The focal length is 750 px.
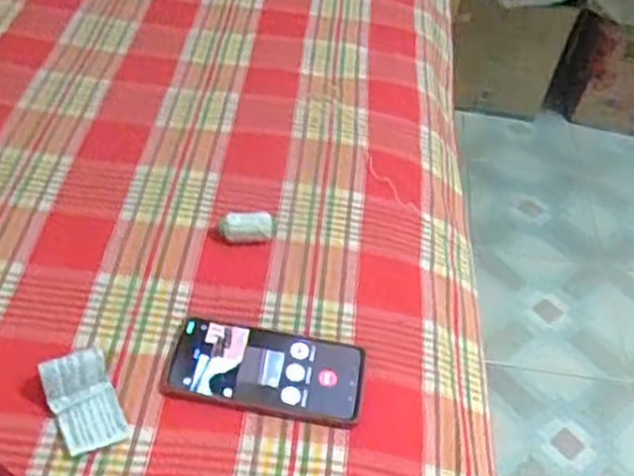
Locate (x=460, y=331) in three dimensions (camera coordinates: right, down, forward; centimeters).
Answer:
(14.2, 9.2, 73.6)

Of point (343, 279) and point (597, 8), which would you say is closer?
point (343, 279)

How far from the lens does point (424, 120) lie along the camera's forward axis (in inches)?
37.07

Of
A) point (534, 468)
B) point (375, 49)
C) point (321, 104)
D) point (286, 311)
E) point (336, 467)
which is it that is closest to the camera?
point (336, 467)

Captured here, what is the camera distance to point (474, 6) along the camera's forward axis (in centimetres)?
203.3

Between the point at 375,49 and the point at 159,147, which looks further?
the point at 375,49

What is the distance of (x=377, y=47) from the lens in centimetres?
100.9

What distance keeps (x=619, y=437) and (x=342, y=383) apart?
1.02m

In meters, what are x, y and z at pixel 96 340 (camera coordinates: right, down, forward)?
(-0.190, 0.088, 0.652)

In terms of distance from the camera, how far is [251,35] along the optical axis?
1006 millimetres

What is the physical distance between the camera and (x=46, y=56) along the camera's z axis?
0.94 meters

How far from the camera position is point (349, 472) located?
598 mm

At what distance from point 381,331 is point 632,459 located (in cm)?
97.3

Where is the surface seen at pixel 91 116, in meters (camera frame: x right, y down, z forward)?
(-0.254, -0.137, 0.852)

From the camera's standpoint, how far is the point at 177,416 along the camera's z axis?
0.61 m

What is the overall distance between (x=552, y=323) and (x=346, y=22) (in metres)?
0.81

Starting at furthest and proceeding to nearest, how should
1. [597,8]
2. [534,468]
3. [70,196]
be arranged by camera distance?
[597,8] > [534,468] > [70,196]

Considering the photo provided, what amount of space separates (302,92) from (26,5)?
0.41m

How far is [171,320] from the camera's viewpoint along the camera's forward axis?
0.67 metres

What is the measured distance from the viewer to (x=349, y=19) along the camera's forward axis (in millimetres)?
1072

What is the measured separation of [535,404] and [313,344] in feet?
3.06

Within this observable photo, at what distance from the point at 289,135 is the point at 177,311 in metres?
0.27

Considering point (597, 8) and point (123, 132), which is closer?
point (123, 132)
